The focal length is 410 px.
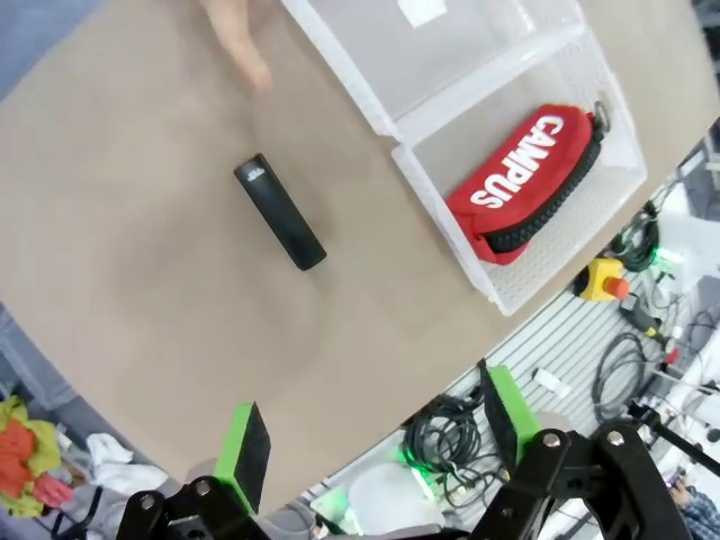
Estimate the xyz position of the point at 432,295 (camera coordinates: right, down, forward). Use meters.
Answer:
(0.082, 0.021, 0.469)

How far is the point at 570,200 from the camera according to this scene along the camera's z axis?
0.486 metres

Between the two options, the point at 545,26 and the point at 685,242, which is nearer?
the point at 545,26

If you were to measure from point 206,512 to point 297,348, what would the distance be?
35.0 centimetres

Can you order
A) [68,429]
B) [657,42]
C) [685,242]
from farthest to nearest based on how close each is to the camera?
[68,429] → [685,242] → [657,42]

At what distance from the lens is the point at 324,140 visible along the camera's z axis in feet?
1.276

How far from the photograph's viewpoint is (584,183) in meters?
0.491

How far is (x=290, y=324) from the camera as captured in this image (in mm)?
429

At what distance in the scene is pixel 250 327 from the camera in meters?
0.417

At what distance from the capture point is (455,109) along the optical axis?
0.341 m

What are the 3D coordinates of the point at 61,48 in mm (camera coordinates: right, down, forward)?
(-301, -229, 281)

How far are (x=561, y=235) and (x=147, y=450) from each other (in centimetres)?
56.2

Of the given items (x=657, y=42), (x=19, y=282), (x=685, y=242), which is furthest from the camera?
(x=685, y=242)

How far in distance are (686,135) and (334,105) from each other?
0.649 meters

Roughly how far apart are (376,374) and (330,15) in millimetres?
400

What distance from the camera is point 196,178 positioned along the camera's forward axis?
36.3 cm

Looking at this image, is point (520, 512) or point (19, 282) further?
point (19, 282)

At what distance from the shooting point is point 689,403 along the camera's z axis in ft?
2.597

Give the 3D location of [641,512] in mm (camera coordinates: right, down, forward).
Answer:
(62, 52, 64)

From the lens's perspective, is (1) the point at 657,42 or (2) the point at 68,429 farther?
(2) the point at 68,429

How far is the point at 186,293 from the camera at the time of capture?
387 mm

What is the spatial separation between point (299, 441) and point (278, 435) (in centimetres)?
2.9

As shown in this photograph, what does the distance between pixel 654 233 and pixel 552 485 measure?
33.58 inches
